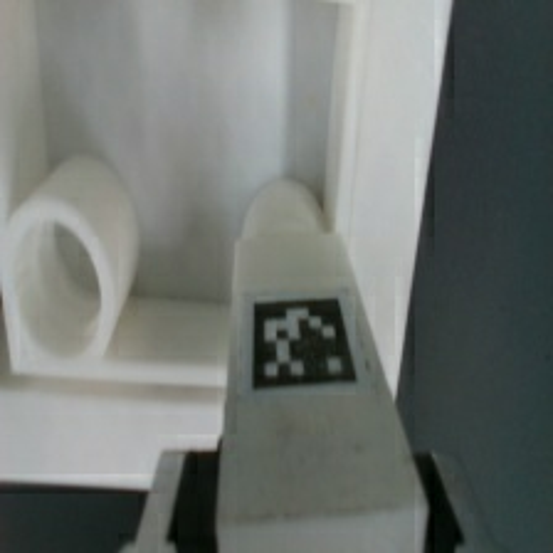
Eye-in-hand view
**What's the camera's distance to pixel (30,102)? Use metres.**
0.121 m

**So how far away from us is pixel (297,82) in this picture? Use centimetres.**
12.9 cm

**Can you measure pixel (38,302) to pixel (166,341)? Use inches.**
1.5 in

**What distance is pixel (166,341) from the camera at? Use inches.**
5.2 in

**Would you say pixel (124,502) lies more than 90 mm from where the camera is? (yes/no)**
yes

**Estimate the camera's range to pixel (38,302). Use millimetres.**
123 mm

